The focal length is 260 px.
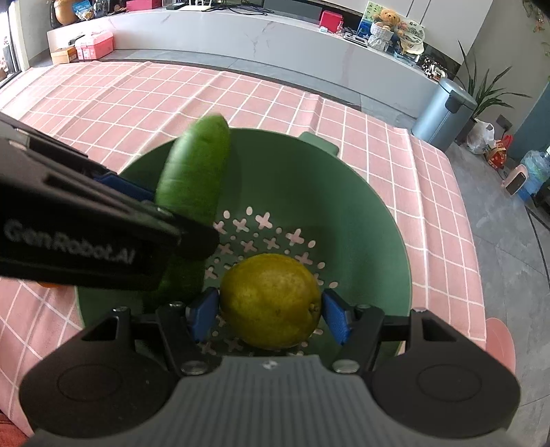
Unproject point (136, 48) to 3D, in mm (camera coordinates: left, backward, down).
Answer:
(955, -1291, -1305)

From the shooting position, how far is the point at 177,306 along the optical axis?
0.097m

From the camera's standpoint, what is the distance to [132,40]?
1231 millimetres

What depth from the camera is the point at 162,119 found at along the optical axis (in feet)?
0.952

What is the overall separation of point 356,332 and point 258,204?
0.503ft

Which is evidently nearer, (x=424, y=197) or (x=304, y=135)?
(x=304, y=135)

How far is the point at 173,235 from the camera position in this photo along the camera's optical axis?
9.2 cm

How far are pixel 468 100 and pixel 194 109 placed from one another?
4.116 feet

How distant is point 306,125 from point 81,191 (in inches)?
12.43

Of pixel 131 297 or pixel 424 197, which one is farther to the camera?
pixel 424 197

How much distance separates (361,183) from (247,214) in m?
0.098

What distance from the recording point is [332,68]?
48.86 inches

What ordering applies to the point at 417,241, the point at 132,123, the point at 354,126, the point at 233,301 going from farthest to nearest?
1. the point at 354,126
2. the point at 132,123
3. the point at 417,241
4. the point at 233,301

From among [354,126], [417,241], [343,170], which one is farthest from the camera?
[354,126]

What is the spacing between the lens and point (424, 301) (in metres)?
0.216

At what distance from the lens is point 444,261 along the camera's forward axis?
9.78 inches

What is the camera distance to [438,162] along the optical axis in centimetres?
36.0

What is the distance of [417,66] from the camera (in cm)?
113.9

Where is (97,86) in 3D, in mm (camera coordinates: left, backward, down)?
(311, -324, -259)

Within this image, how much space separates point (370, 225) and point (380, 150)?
0.717 feet

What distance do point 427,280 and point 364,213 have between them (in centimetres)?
12.8

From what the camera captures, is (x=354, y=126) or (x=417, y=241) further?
(x=354, y=126)

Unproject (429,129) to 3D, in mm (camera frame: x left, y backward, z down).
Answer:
(-822, -1080, -536)
